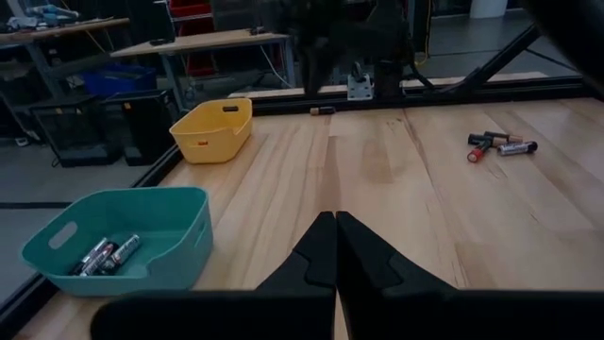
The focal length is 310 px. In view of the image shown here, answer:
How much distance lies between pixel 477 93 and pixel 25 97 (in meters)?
3.938

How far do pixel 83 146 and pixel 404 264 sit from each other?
306.6 cm

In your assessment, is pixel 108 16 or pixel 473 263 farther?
pixel 108 16

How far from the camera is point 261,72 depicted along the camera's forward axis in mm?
3299

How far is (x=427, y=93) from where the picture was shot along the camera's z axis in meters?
0.602

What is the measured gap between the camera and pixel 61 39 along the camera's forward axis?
319.2cm

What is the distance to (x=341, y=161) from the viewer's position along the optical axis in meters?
0.453

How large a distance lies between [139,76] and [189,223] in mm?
3156

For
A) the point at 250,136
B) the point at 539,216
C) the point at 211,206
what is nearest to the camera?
the point at 539,216

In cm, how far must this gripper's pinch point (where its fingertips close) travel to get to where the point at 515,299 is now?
7.7

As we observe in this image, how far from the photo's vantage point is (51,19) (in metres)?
3.200

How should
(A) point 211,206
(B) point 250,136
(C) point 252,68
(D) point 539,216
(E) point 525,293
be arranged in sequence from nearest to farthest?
1. (E) point 525,293
2. (D) point 539,216
3. (A) point 211,206
4. (B) point 250,136
5. (C) point 252,68

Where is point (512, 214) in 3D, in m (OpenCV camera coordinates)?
(0.219, 0.044, 0.318)

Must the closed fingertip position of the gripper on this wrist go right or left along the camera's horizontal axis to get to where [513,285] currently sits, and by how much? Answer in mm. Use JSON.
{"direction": "right", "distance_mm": 162}

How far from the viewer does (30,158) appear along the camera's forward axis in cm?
279.7

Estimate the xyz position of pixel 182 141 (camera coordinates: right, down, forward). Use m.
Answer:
(-0.188, -0.049, 0.471)

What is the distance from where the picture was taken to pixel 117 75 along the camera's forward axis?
2951 millimetres

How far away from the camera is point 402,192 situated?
373 millimetres

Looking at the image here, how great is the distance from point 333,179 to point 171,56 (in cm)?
324.5

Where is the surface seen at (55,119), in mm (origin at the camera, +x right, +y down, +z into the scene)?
(-1980, -424, 2404)

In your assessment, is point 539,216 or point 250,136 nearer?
point 539,216

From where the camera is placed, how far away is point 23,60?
3088mm

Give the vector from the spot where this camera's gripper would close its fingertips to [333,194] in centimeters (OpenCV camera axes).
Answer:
(2.7, 0.8, 27.5)

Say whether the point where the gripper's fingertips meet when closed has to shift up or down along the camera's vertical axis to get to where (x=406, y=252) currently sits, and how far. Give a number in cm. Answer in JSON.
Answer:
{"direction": "down", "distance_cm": 5.7}

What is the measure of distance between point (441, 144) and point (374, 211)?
0.636 feet

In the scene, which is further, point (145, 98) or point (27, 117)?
point (27, 117)

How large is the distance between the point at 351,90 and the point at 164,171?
16.12 inches
